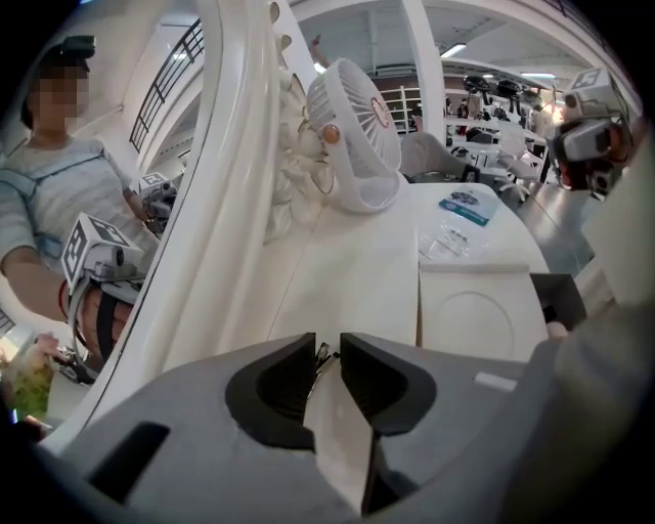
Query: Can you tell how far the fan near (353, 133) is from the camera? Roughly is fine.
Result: It's about 11 cm away.
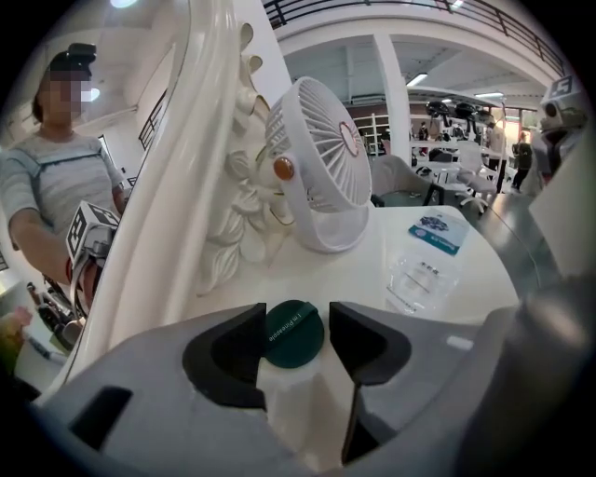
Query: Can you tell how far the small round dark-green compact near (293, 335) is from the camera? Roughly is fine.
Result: It's about 9 cm away.
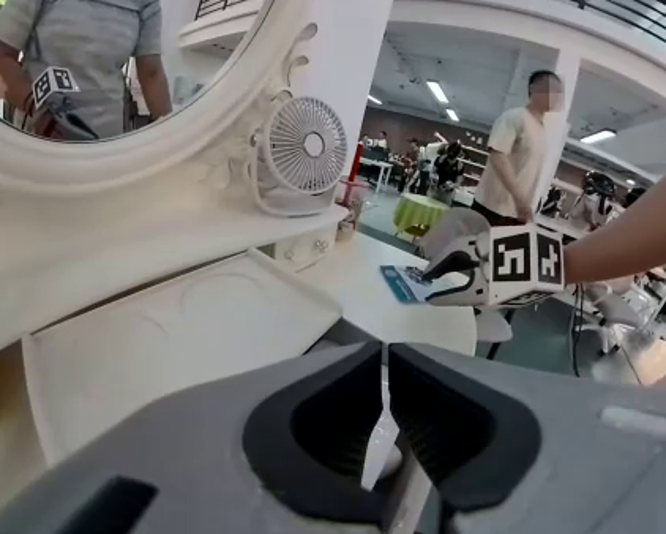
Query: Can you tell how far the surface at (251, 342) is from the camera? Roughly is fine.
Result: It's about 20 cm away.
